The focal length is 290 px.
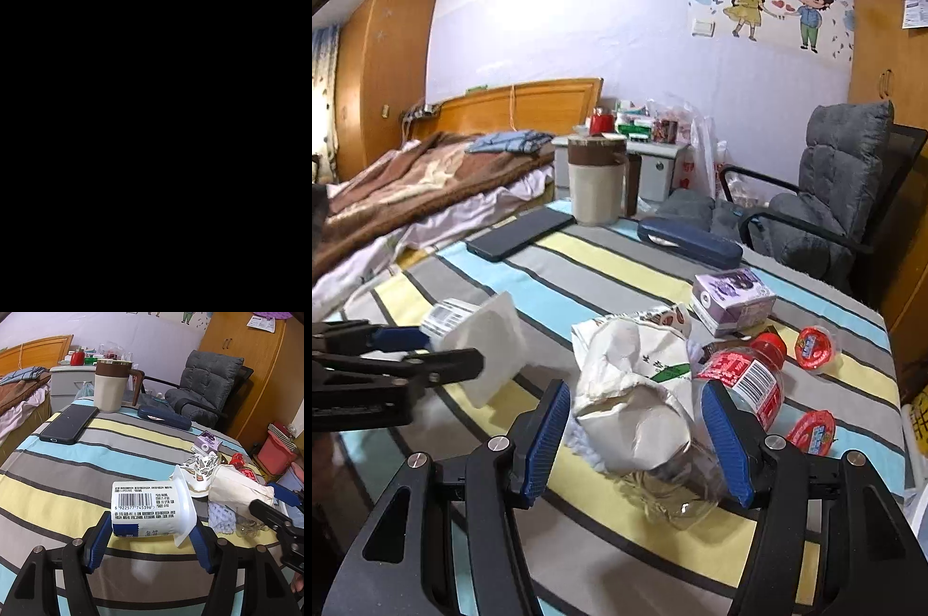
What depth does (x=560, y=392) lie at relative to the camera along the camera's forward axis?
0.351ft

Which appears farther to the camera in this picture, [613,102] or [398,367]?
[613,102]

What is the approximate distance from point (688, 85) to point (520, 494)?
133.8cm

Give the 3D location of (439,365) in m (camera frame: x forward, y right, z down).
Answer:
(0.127, -0.093, 0.029)

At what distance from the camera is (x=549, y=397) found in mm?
101

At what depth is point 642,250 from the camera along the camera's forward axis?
0.37 m

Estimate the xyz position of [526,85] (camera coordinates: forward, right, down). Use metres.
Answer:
(1.049, -0.461, -1.075)

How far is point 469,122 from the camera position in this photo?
4.030 ft

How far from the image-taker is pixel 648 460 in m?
0.10

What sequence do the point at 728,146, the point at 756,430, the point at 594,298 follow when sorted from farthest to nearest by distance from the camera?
the point at 728,146, the point at 594,298, the point at 756,430

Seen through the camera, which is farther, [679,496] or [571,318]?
[571,318]

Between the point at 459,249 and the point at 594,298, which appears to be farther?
the point at 459,249

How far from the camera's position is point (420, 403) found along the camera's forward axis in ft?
0.56

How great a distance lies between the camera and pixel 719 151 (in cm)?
92.3

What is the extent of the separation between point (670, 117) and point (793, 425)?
1039mm

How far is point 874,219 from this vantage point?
14.27 inches

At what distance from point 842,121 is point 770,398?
60.2 centimetres

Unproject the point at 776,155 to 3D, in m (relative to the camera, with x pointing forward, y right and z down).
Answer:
(0.941, 0.630, -0.628)

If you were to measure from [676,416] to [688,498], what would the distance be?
0.136 ft

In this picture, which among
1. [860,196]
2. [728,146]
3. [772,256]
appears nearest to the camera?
[860,196]

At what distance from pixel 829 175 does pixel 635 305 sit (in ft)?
1.72

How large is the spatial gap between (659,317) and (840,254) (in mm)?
462

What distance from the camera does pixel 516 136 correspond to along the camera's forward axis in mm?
875
